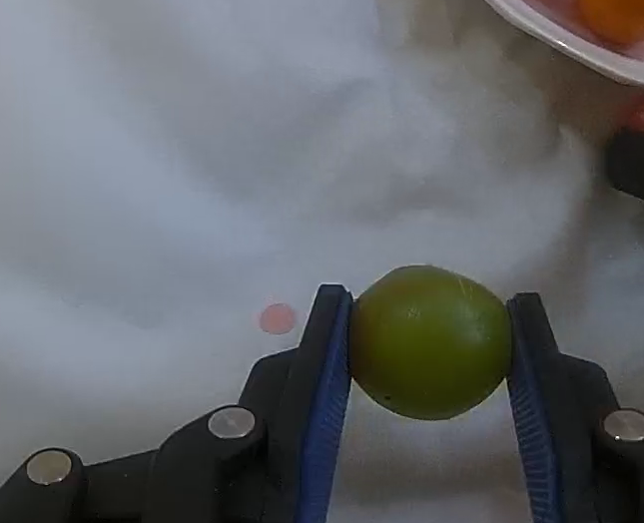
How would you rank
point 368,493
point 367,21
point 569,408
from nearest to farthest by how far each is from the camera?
point 569,408 → point 368,493 → point 367,21

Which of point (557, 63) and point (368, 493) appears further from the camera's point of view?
point (557, 63)

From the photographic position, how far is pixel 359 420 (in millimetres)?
162

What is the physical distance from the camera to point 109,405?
159 mm

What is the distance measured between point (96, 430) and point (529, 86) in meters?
0.170

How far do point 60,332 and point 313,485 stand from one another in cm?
10.6

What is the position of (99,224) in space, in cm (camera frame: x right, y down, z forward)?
(-6.3, -0.9, 16.6)

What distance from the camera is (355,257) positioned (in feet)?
0.574

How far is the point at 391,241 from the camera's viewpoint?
17.7 centimetres

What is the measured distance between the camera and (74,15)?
16.8 centimetres

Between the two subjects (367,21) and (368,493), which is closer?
(368,493)

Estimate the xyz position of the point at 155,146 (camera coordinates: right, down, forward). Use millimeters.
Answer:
(-49, -32, 171)

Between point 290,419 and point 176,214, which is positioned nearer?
point 290,419

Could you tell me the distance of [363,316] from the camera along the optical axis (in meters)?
0.116

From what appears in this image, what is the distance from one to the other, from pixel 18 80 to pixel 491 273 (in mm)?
154

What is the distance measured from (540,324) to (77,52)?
5.84 inches

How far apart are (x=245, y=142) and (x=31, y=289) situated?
0.251ft

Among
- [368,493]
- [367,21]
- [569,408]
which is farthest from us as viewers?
[367,21]

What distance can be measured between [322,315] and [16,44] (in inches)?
5.17

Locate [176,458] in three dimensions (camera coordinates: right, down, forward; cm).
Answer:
(-2.0, 2.7, 8.0)

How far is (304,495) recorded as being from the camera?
0.079 metres

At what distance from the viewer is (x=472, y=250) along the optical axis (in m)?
0.178

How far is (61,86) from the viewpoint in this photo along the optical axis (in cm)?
16.7
